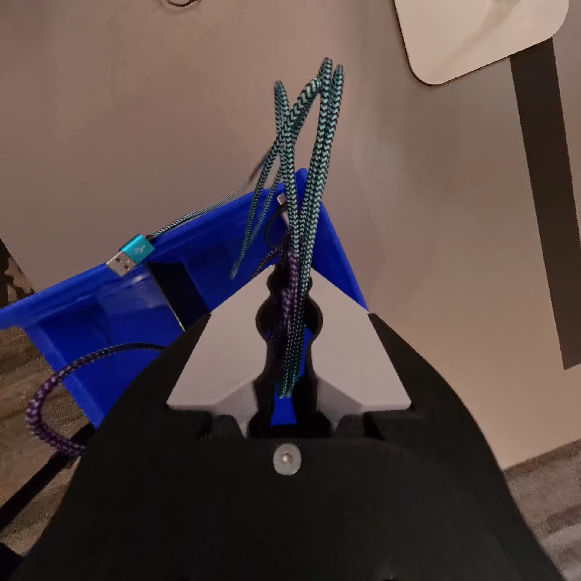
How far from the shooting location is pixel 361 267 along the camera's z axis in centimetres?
29.0

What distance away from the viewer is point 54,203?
0.258 m

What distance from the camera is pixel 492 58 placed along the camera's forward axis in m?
0.252

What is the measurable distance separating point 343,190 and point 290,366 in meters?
0.225

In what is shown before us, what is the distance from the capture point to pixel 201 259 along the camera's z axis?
275 millimetres

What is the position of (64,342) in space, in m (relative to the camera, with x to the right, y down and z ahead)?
(-0.231, 0.053, 0.249)

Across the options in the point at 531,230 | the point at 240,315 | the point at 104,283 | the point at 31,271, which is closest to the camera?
the point at 240,315

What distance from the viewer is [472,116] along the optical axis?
266 millimetres

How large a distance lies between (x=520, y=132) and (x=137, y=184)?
1.389ft

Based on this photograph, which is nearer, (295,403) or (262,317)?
(262,317)

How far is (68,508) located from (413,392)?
79 mm

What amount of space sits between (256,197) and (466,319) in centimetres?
30.2

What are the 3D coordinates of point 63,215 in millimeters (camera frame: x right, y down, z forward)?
(-243, -80, 261)

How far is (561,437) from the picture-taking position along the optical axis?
350mm

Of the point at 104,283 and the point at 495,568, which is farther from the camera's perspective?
the point at 104,283

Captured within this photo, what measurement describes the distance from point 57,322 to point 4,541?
1.850 metres

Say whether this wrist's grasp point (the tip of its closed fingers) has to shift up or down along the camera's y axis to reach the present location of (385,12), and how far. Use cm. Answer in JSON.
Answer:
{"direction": "up", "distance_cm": 26.2}

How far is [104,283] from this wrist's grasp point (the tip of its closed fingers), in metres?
0.178

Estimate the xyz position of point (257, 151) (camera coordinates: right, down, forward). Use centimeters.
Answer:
(-3.6, -14.9, 26.1)

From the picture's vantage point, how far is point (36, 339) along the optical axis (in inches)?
9.31

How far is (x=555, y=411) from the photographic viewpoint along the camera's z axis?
341mm

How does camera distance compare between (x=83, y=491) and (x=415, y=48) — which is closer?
(x=83, y=491)

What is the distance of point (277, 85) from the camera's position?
4.64 inches

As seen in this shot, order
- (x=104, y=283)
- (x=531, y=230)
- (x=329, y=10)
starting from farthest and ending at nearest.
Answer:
(x=531, y=230), (x=329, y=10), (x=104, y=283)

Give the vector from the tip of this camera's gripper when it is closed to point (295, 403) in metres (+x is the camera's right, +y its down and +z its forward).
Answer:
(0.005, 0.126, 0.087)

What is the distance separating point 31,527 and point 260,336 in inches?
76.41

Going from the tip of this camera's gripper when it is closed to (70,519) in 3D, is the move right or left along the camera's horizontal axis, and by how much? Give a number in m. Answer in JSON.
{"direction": "left", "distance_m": 0.041}
